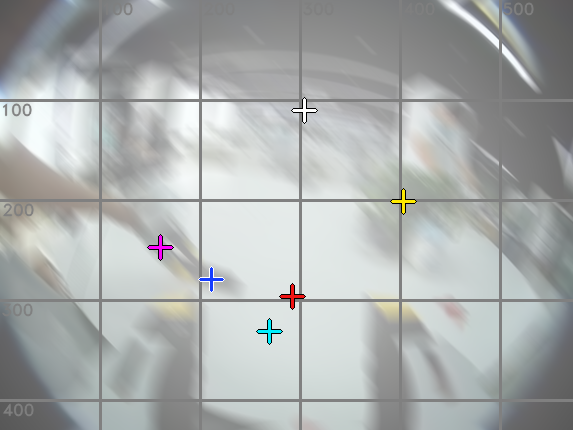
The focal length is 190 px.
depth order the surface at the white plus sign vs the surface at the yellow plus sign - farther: The surface at the white plus sign.
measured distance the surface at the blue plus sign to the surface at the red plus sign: 16 cm.
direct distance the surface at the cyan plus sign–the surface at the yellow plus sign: 50 cm.
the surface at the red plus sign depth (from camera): 35 cm.
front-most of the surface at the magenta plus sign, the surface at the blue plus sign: The surface at the magenta plus sign.
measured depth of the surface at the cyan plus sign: 27 cm.
